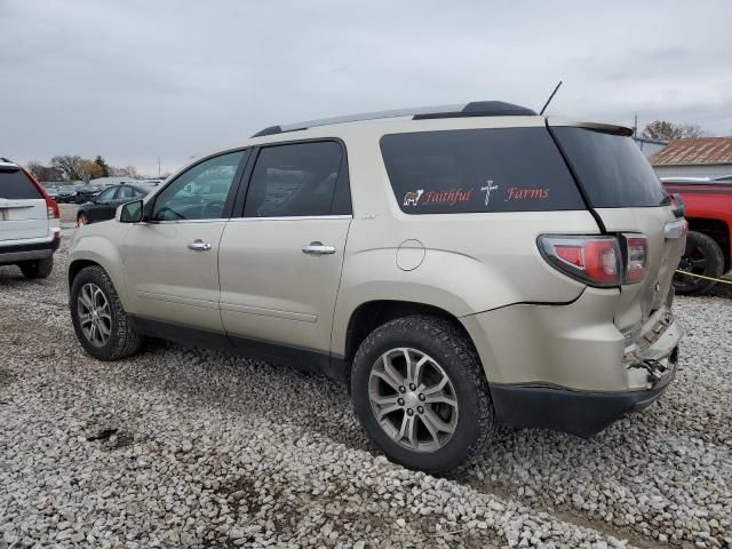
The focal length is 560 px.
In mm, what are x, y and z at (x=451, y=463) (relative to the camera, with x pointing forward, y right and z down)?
(2686, 411, 914)

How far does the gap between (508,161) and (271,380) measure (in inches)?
95.9

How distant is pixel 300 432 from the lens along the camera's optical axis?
3.28 meters

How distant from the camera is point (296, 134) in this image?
3459 millimetres

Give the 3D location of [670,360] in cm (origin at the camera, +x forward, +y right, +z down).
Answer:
(284, 156, 44)

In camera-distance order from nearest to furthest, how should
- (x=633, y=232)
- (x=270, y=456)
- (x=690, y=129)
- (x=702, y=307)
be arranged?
(x=633, y=232), (x=270, y=456), (x=702, y=307), (x=690, y=129)

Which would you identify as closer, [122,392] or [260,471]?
[260,471]

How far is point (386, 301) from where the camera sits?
2.89 meters

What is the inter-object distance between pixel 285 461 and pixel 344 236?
1.23 meters

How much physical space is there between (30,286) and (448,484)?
25.7ft

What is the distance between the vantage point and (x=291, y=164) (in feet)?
11.3

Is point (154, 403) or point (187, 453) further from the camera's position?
point (154, 403)

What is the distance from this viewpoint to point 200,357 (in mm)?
4672

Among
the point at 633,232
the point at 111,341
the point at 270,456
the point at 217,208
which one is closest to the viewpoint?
the point at 633,232

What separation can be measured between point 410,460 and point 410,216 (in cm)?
123

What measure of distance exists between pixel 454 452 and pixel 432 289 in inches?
31.0

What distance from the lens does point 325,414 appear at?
3586 mm

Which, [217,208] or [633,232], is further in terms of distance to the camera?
[217,208]

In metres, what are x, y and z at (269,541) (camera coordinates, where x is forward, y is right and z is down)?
(2.29, -0.40, 1.10)

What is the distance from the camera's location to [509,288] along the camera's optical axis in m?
2.43

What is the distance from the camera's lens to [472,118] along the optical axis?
282 cm

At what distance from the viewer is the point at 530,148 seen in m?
2.60

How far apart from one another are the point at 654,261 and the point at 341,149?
5.65ft
